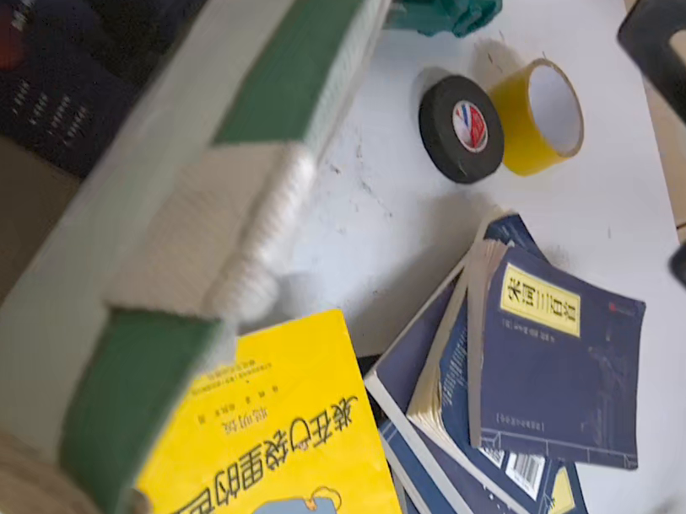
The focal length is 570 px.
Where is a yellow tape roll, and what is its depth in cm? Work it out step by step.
Location: (538, 108)
Endpoints: (514, 74), (555, 163)
Apparent span = sqrt((555 - 514)**2 + (163 - 74)**2) = 98 px
Physical span ~ 8.3 cm
Depth = focal length * physical span / apparent span = 570 * 8.3 / 98 = 48.3 cm
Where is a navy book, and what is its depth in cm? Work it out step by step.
Location: (561, 329)
Endpoints: (554, 460), (571, 275)
Apparent span = sqrt((571 - 554)**2 + (460 - 275)**2) = 186 px
Physical span ~ 13.1 cm
Depth = focal length * physical span / apparent span = 570 * 13.1 / 186 = 40.1 cm
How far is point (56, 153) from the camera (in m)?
0.292
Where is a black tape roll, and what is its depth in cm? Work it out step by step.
Location: (460, 125)
Endpoints: (440, 81), (481, 177)
Apparent span = sqrt((481 - 440)**2 + (177 - 81)**2) = 104 px
Physical span ~ 8.3 cm
Depth = focal length * physical span / apparent span = 570 * 8.3 / 104 = 45.5 cm
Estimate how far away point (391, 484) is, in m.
0.337
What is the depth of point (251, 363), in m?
0.299
